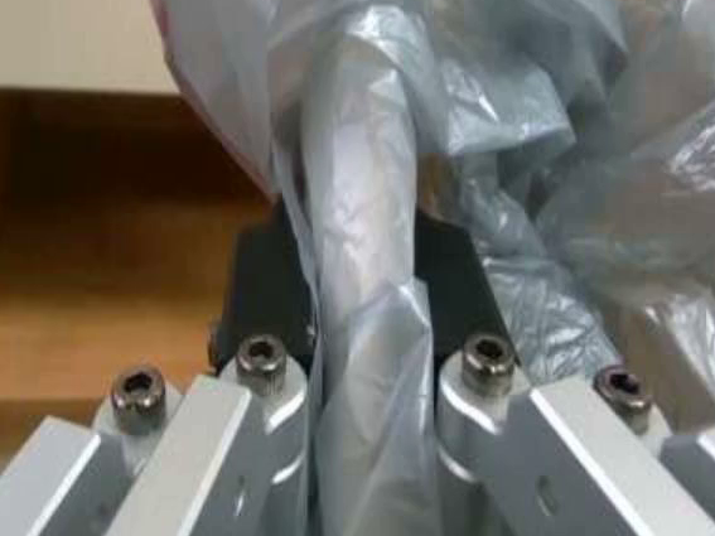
Operator: The point at column 47, row 67 and the point at column 646, row 158: which one is nearer to the camera?
Robot: Of the point at column 47, row 67 and the point at column 646, row 158, nearest the camera position is the point at column 646, row 158.
Operator: Depth of the point at column 699, row 71 from the viewer (cm)?
Robot: Relative to the camera, the point at column 699, row 71 sits at a depth of 14.4 cm.
Operator: What's the range from the camera to the point at column 38, row 313 (cm)?
Robot: The range from the camera to the point at column 38, row 313 is 48.9 cm.
Operator: How far do you reckon the point at column 646, row 158 is from the point at column 699, row 71 (cm)?
Robot: The Euclidean distance from the point at column 646, row 158 to the point at column 699, row 71 measures 1.8 cm.
Operator: How long would a straight line from the point at column 218, row 278 to the point at column 119, row 47 be (cm)?
Robot: distance from the point at column 218, row 278 to the point at column 119, row 47 is roughly 26.3 cm
Operator: Along the viewing direction, how far away is the point at column 218, row 278 (cm)?
Robot: Seen from the camera, the point at column 218, row 278 lies at a depth of 56.4 cm.
Operator: Tell me how far into the scene the point at column 54, row 66 sits, measured from the camera. Answer in cm.
Robot: Looking through the camera, the point at column 54, row 66 is about 31.6 cm away.
Operator: Along the viewing direction, how far away is the point at column 119, row 47 (cm)?
Robot: The estimated depth of the point at column 119, row 47 from the camera is 32.0 cm.
